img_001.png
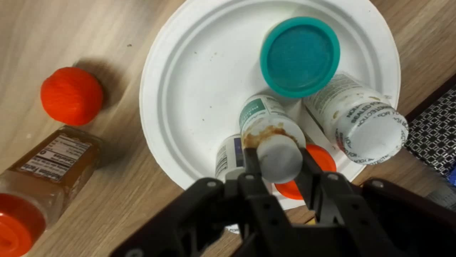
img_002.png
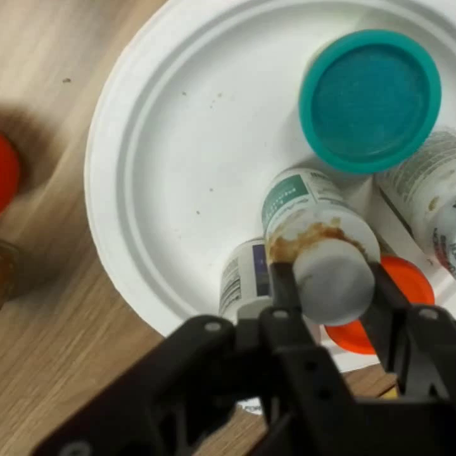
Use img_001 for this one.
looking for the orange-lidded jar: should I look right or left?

right

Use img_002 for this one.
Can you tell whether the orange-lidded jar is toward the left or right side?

right

